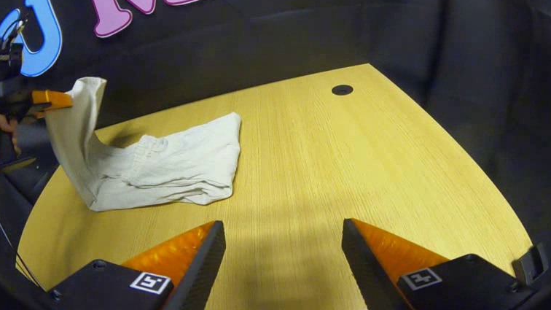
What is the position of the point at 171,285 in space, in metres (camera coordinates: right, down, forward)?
(-0.043, 0.065, 0.078)

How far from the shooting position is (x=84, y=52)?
43.3 centimetres

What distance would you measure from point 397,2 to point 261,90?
49.4cm

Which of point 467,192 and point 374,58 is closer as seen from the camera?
point 467,192

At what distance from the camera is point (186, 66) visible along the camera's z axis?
56.6 centimetres

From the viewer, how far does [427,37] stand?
49.5 centimetres

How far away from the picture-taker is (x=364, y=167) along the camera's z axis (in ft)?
1.172

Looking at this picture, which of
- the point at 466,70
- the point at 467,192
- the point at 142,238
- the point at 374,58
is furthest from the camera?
the point at 374,58

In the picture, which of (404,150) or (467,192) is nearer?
(467,192)

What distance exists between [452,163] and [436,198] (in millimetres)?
82

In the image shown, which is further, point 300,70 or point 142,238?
point 300,70

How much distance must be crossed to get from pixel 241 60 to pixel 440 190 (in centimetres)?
57.2

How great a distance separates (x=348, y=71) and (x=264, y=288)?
0.626 metres

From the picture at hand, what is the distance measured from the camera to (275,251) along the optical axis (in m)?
0.294

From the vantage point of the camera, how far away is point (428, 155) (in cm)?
32.6

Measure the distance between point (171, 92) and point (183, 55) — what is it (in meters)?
0.151

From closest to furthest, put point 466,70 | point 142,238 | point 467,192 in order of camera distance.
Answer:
point 467,192 < point 142,238 < point 466,70

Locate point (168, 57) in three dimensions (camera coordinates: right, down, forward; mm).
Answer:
(-291, -287, 531)

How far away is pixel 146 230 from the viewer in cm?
35.8

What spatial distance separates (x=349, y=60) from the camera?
0.608 metres

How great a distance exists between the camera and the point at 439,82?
1.801 feet

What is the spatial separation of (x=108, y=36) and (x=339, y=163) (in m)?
0.653

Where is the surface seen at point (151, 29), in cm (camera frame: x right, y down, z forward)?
(-31.4, -34.3, 44.3)
